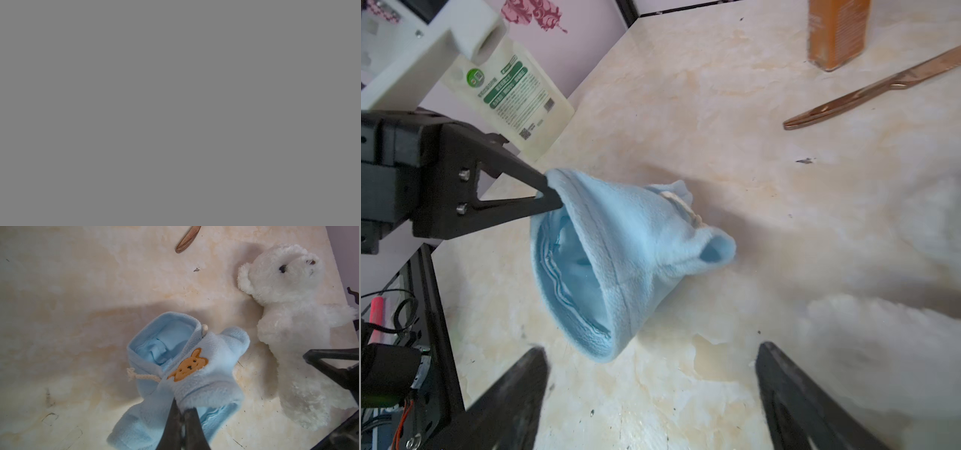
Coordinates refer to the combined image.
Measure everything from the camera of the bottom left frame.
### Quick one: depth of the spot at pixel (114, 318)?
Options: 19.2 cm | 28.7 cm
19.2 cm

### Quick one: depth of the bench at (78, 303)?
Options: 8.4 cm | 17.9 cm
17.9 cm

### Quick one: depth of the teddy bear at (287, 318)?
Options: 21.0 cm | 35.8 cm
21.0 cm

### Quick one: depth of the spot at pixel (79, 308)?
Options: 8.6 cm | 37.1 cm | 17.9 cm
17.9 cm

